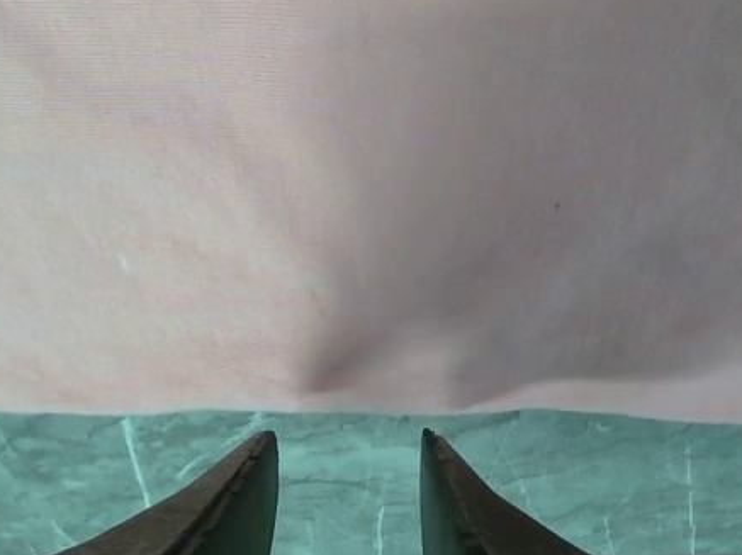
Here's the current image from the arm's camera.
**Question:** How far past the fingertips, in the pointing direction, is the pink cloth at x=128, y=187?
(A) 2 centimetres
(B) 3 centimetres
**Answer:** B

**Question:** How far is the pink cloth laterally from where the fingertips are?
(A) left: 4 centimetres
(B) right: 4 centimetres
**Answer:** A

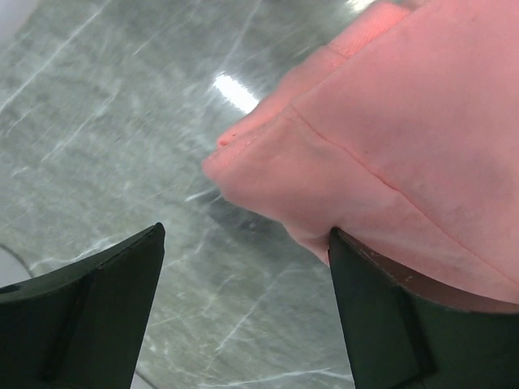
**Question:** How far is the pink cloth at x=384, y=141 laterally from where the fingertips are?
(A) left: 6 centimetres
(B) right: 6 centimetres
**Answer:** B

